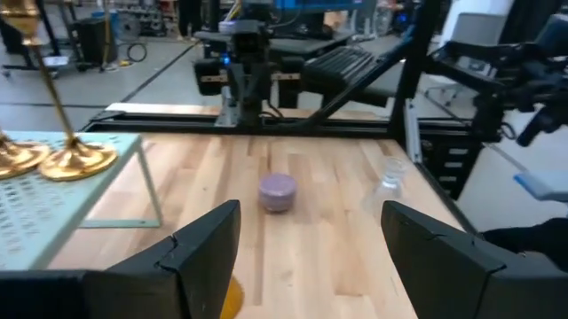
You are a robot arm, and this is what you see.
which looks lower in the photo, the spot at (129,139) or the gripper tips The gripper tips
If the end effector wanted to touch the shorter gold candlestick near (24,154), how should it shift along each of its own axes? Left: 26.7 cm, down: 3.3 cm, forward: 16.6 cm
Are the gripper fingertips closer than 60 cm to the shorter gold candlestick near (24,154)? Yes
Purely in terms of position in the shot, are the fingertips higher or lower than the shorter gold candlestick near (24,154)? Lower
